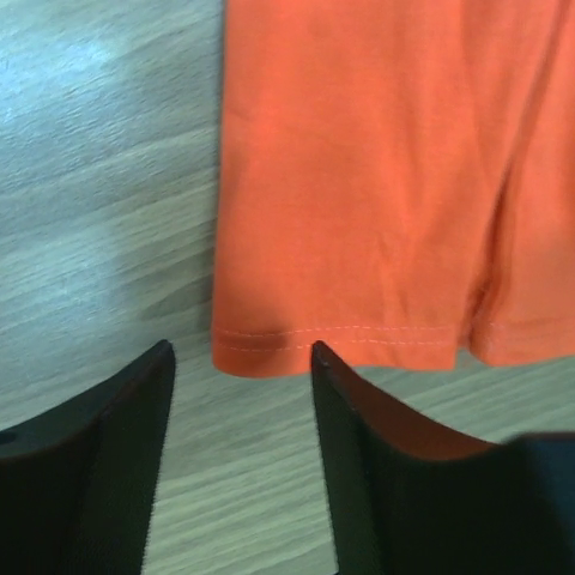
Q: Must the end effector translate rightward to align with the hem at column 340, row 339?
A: Yep.
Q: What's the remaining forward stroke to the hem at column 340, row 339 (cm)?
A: 1.8 centimetres ahead.
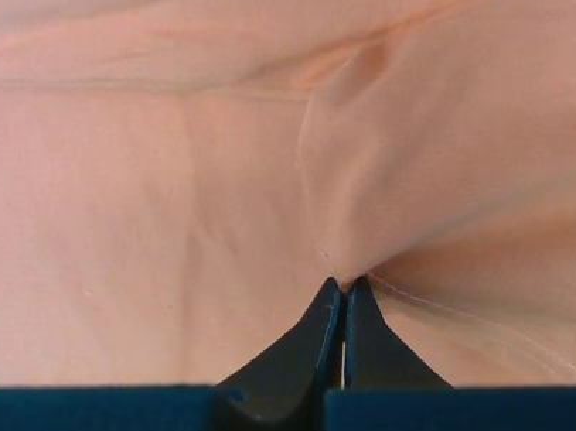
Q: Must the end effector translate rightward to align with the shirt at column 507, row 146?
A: Yep.
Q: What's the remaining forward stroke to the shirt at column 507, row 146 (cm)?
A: 3.0 centimetres ahead.
